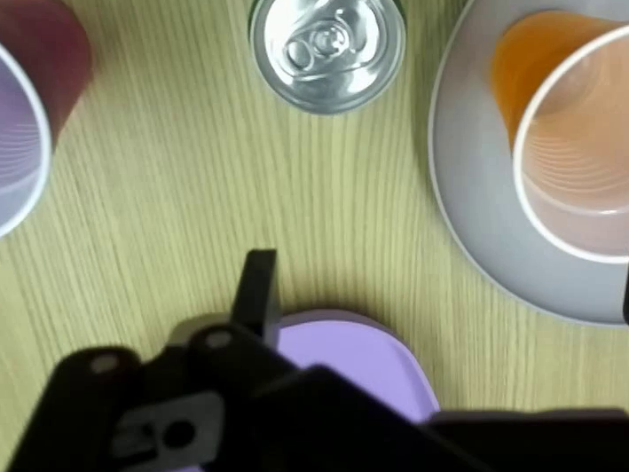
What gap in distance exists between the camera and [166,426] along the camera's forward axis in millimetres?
116

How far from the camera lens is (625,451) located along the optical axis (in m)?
0.091

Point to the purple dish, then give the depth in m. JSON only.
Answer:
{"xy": [361, 357], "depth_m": 0.412}

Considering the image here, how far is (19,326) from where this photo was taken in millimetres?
407

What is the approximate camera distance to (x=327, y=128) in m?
0.350

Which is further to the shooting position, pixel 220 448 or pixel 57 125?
pixel 57 125

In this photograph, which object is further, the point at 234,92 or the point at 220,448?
the point at 234,92

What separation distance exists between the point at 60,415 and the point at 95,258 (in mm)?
301

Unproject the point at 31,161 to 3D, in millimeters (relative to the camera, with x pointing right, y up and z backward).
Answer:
(-116, 31, -270)

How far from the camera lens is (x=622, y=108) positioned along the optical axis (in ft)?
1.010

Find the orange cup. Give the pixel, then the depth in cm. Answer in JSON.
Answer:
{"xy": [538, 64], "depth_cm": 24.3}

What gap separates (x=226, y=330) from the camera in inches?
4.70

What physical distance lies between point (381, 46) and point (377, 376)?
25.1cm

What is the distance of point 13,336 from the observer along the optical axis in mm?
411

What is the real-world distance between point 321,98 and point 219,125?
0.420 feet

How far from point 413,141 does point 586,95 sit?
9.3 centimetres

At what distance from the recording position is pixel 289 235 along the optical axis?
14.91 inches

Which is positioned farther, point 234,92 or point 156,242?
point 156,242

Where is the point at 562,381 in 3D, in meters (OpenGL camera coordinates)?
(0.164, -0.096, -0.433)
